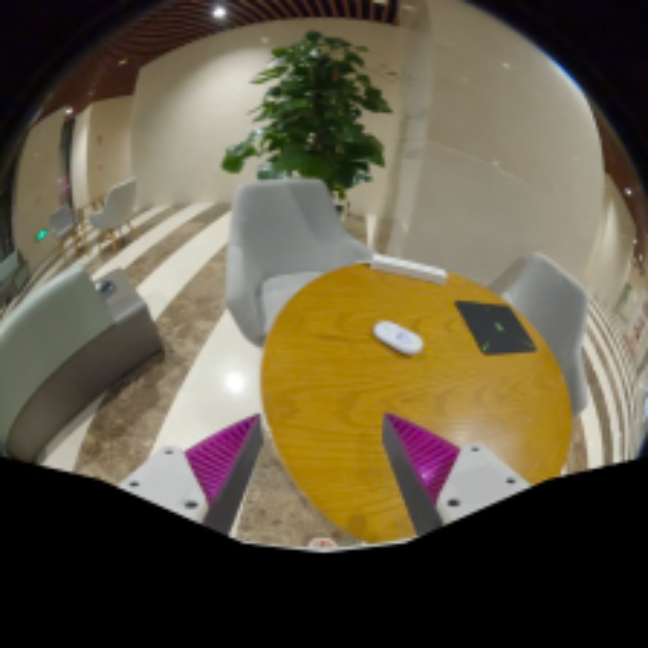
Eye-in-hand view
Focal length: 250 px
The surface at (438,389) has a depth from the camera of 43.4 centimeters.
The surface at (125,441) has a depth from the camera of 85.6 centimeters.
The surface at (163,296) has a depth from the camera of 173.4 centimeters.
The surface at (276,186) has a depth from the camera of 106.8 centimeters.
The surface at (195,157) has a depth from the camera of 298.8 centimeters.
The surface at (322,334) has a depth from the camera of 51.7 centimeters.
